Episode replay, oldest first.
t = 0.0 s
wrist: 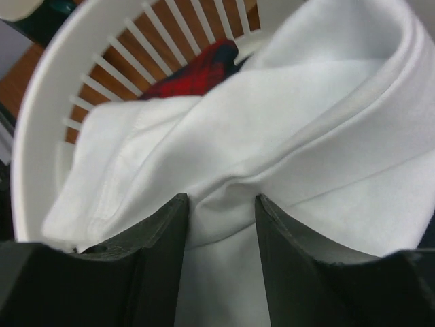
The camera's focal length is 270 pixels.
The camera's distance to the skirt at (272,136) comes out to 13.8 cm.
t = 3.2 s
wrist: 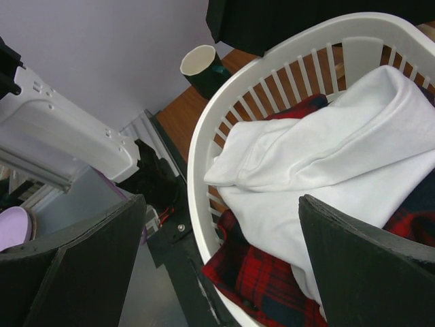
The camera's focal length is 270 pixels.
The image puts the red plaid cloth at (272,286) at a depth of 23.9 cm.
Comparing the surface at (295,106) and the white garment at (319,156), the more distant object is the surface at (295,106).
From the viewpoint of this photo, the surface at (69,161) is 72.0 cm away.
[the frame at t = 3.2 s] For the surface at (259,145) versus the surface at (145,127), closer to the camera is the surface at (259,145).
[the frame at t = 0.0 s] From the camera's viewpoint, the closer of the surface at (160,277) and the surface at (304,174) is the surface at (160,277).
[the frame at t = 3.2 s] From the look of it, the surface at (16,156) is 63.0 cm from the camera.
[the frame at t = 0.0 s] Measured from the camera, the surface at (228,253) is 14.4 cm away.
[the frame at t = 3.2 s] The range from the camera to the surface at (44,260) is 6.7 cm.
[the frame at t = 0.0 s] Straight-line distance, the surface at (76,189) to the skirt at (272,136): 13.7 cm.
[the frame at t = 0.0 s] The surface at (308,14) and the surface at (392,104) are 6.4 cm apart.
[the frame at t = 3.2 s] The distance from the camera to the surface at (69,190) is 72.9 cm.
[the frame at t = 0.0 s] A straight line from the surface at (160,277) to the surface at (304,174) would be 7.9 cm long.
